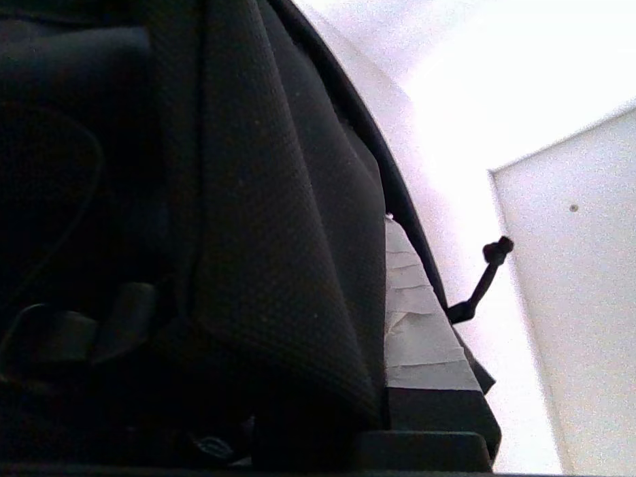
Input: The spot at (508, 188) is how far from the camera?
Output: 710 millimetres
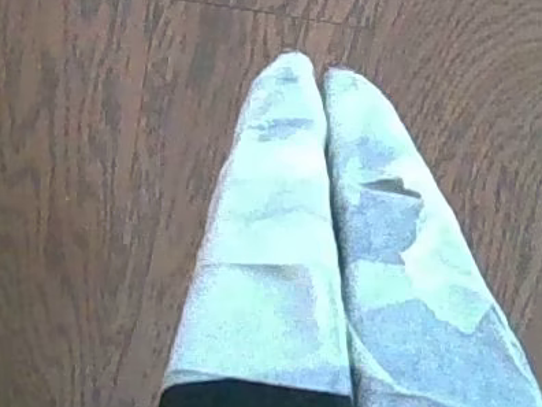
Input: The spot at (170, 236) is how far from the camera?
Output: 557 millimetres
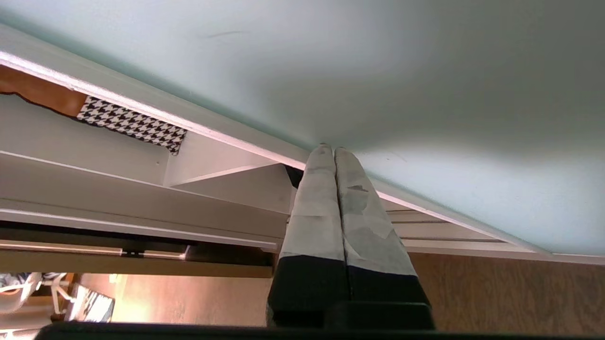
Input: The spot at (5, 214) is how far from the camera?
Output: 610 millimetres
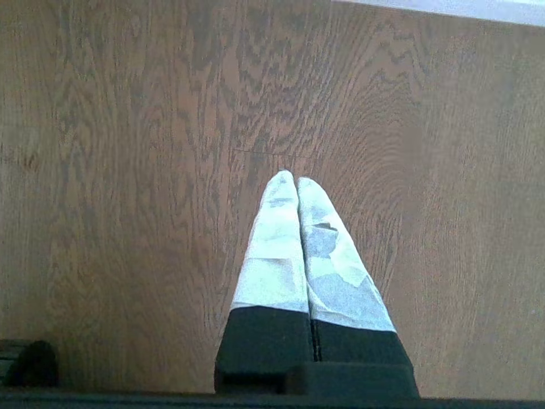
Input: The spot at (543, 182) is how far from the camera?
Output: 567 millimetres
